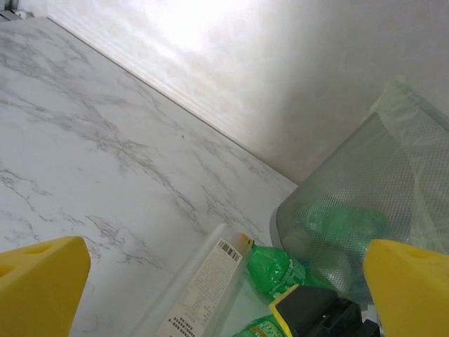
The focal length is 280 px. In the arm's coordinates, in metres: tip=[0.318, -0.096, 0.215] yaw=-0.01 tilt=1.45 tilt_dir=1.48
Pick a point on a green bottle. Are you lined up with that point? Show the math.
Green bottle: at (264, 326)
Spot straight below the gripper: below the picture
Gap right in the picture ≈ 0.148 m
Gap up in the picture ≈ 0.059 m
Picture right, in the arm's axes = (cos(yaw), sin(yaw)) = (cos(-0.01), sin(-0.01)) = (1.000, -0.010)
Picture up, in the arm's axes = (-sin(yaw), cos(yaw)) = (0.010, 1.000)
Move = gap right * picture right + gap up * picture up = 0.148 * (1.000, -0.010) + 0.059 * (0.010, 1.000) = (0.149, 0.058) m
New position = tip + move = (0.318, -0.096) + (0.149, 0.058) = (0.467, -0.038) m
Distance to move = sqrt(0.149^2 + 0.058^2) = 0.160 m
Lined up (within 0.02 m)? 0.160 >= 0.02, so no
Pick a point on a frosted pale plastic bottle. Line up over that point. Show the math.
Frosted pale plastic bottle: at (189, 309)
Spot straight below the gripper: below the picture
Gap right in the picture ≈ 0.062 m
Gap up in the picture ≈ 0.051 m
Picture right, in the arm's axes = (cos(yaw), sin(yaw)) = (cos(-0.01), sin(-0.01)) = (1.000, -0.010)
Picture up, in the arm's axes = (-sin(yaw), cos(yaw)) = (0.010, 1.000)
Move = gap right * picture right + gap up * picture up = 0.062 * (1.000, -0.010) + 0.051 * (0.010, 1.000) = (0.063, 0.050) m
New position = tip + move = (0.318, -0.096) + (0.063, 0.050) = (0.381, -0.046) m
Distance to move = sqrt(0.063^2 + 0.050^2) = 0.080 m
Lined up before the move (within 0.02 m)? 0.080 >= 0.02, so no
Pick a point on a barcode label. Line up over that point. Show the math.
Barcode label: at (223, 245)
Spot straight below the gripper: below the picture
Gap right in the picture ≈ 0.094 m
Gap up in the picture ≈ 0.128 m
Picture right, in the arm's axes = (cos(yaw), sin(yaw)) = (cos(-0.01), sin(-0.01)) = (1.000, -0.010)
Picture up, in the arm's axes = (-sin(yaw), cos(yaw)) = (0.010, 1.000)
Move = gap right * picture right + gap up * picture up = 0.094 * (1.000, -0.010) + 0.128 * (0.010, 1.000) = (0.095, 0.127) m
New position = tip + move = (0.318, -0.096) + (0.095, 0.127) = (0.413, 0.031) m
Distance to move = sqrt(0.095^2 + 0.127^2) = 0.159 m
Lined up before the move (within 0.02 m)? 0.159 >= 0.02, so no
